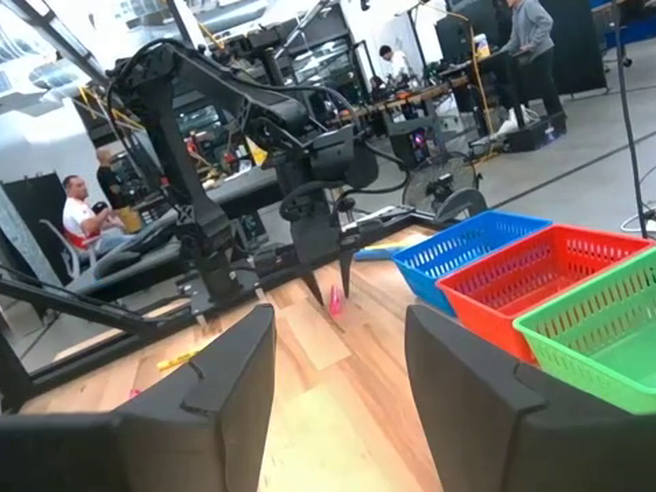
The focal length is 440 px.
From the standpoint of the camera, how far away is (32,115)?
14.620 feet

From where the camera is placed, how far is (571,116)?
17.131ft

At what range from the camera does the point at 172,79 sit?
65.6 centimetres

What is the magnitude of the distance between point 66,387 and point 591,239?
746 millimetres

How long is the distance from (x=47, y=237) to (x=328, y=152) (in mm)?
5287

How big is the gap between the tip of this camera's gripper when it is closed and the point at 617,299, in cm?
34.5

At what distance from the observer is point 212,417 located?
55 mm

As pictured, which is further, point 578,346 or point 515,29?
point 515,29

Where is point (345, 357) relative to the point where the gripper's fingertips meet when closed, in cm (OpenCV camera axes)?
(1.4, 10.3, 37.7)

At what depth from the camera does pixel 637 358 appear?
1.136ft

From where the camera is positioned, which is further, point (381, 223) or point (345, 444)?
point (381, 223)

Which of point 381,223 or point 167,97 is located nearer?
point 167,97

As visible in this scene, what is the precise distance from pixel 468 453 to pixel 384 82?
5.436 metres

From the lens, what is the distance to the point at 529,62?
4467mm

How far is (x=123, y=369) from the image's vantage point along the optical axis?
2.177 feet

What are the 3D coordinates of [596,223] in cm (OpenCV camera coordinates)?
(149.9, -12.6, 255.2)

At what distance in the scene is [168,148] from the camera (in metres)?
0.670

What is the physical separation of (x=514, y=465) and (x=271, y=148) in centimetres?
53.5

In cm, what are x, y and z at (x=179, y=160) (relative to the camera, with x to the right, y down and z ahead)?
(-23.4, -13.4, 68.2)

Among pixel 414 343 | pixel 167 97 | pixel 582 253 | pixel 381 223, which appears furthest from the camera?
pixel 381 223

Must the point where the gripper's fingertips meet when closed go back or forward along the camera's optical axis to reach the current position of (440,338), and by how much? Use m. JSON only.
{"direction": "back", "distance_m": 0.023}

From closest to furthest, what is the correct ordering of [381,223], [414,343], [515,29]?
[414,343] < [381,223] < [515,29]

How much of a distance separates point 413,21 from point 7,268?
507.5 cm

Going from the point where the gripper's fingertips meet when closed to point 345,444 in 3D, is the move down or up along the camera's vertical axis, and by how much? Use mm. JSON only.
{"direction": "down", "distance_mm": 144}

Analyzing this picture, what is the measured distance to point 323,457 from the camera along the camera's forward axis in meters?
0.357

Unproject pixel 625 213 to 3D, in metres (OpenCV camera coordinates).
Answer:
(1.643, -0.178, 2.534)

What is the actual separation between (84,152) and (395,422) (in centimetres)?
513.6
